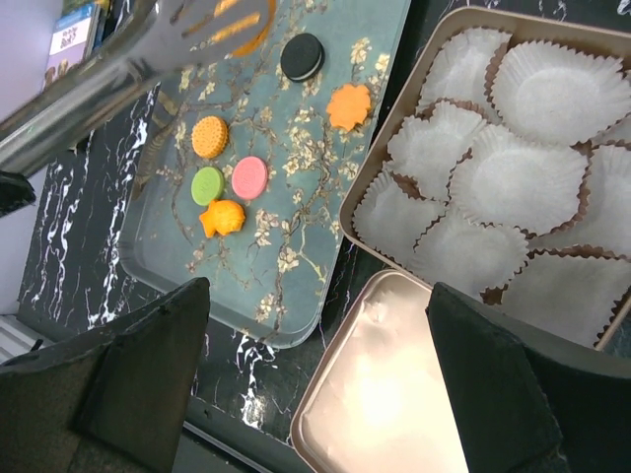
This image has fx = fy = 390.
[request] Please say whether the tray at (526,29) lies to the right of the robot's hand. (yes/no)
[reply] Yes
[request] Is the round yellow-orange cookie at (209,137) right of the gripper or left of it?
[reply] Left
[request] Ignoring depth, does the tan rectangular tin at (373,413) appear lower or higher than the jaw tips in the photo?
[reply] Lower
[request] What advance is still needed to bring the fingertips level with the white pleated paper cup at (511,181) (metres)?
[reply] 0.12 m
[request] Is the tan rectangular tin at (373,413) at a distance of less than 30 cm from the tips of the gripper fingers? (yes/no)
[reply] Yes
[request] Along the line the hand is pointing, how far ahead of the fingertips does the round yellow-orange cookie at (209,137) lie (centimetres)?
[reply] 28 cm
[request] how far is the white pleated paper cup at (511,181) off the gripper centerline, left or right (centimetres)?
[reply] Right by 14 cm
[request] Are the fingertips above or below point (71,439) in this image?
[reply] Above
